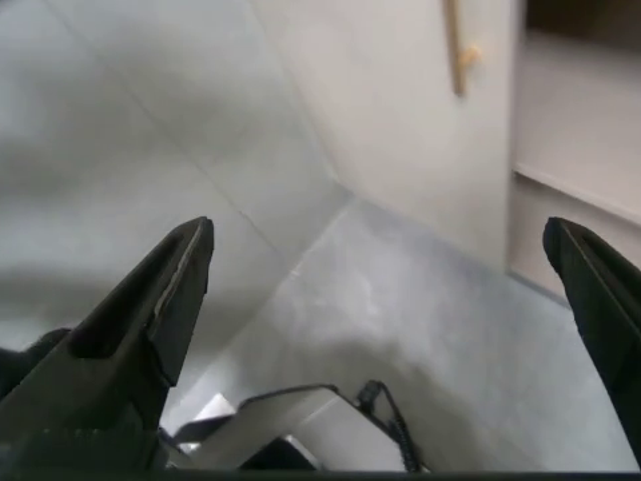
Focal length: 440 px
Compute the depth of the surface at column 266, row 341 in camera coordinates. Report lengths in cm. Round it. 104
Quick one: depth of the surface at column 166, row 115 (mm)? 633
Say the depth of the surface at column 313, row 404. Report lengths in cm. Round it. 70
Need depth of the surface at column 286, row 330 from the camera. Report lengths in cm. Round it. 103
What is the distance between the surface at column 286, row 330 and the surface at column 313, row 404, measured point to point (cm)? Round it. 34
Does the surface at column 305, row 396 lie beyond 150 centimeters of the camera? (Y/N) N
